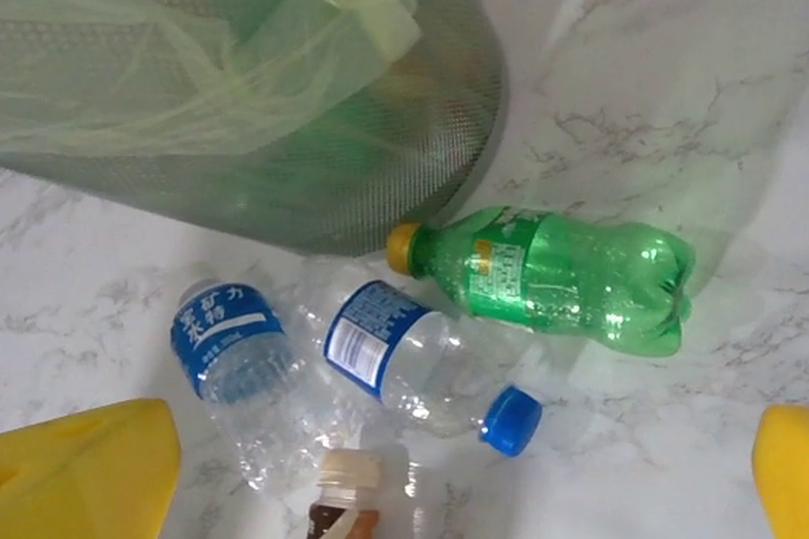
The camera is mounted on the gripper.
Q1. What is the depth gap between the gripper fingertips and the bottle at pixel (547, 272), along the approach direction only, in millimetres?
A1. 174 mm

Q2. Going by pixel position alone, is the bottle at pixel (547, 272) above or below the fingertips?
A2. above

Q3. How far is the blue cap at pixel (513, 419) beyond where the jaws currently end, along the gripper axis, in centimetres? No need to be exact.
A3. 15 cm

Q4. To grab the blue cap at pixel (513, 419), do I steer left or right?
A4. right

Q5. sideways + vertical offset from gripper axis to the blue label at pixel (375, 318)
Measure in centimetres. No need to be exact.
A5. left 5 cm, down 12 cm

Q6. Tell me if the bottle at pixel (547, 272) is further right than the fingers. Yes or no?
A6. yes

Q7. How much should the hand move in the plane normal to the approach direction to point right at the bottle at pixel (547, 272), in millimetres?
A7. right 37 mm, down 76 mm

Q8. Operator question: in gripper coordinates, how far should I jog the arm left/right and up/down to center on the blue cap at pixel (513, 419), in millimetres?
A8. right 22 mm, down 143 mm

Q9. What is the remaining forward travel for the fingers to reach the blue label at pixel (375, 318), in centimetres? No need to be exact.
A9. 19 cm

